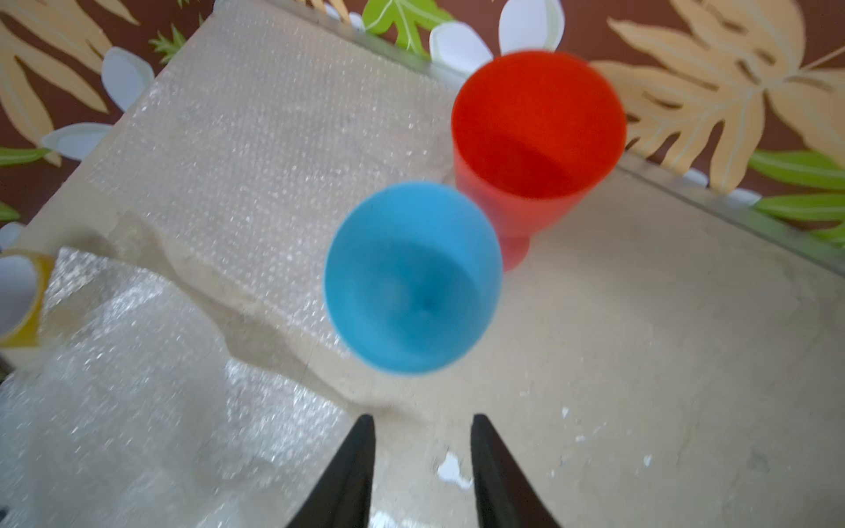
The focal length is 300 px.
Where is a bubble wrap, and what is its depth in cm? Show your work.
Position in the image: (280, 122)
Edges: (210, 264), (352, 42)
Size in pixels = √((352 − 210)² + (264 − 42)²) = 264 px
Actual size ≈ 30.8 cm
Depth = focal length × actual size ÷ size in pixels = 300 × 30.8 ÷ 264 = 35.0 cm
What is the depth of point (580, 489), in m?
0.248
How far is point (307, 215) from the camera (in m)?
0.330
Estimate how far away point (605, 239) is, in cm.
29.6
